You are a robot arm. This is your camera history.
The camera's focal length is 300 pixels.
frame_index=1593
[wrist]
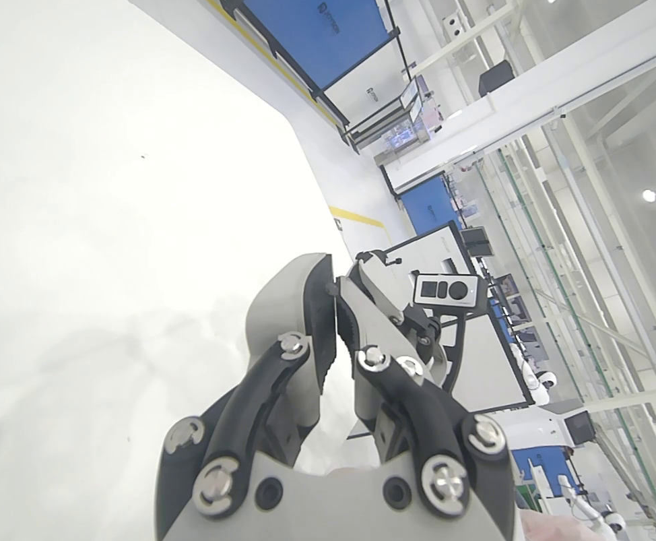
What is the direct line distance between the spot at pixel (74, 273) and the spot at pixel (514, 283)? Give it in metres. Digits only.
4.59
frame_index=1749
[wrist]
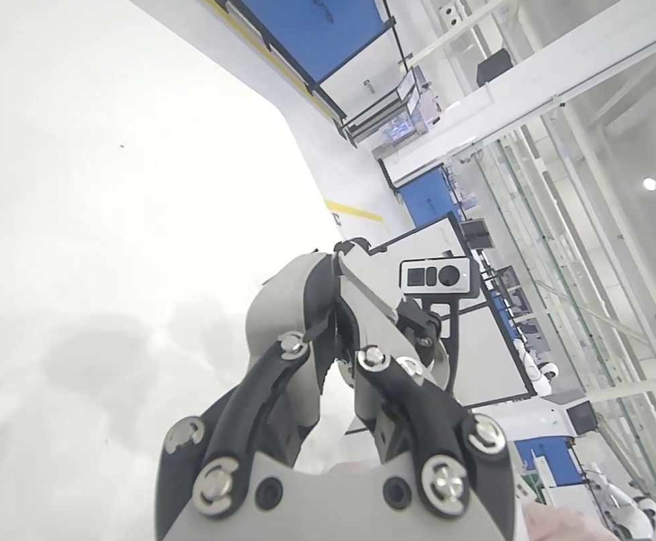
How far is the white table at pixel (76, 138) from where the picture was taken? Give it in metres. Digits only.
0.22
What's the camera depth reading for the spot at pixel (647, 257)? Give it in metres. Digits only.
3.31
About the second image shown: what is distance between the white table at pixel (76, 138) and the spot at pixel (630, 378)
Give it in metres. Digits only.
5.37
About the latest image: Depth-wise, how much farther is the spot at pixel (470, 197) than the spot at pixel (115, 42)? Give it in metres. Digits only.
3.59
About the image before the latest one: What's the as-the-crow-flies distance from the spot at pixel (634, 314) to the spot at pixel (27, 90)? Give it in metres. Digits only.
4.92
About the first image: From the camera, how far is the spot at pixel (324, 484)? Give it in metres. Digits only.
0.06
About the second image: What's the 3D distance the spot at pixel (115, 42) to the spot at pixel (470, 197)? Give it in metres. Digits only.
4.21
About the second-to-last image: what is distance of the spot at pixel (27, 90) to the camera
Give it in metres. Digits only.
0.20
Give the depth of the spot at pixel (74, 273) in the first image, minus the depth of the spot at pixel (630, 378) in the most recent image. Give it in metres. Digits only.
-3.48
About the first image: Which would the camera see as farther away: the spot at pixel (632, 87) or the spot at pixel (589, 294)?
spot at pixel (589, 294)
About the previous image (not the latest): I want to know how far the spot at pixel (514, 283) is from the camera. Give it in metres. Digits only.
3.96
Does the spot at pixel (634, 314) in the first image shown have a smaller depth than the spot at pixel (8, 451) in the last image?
no
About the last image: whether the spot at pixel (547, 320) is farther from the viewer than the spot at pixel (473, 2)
yes
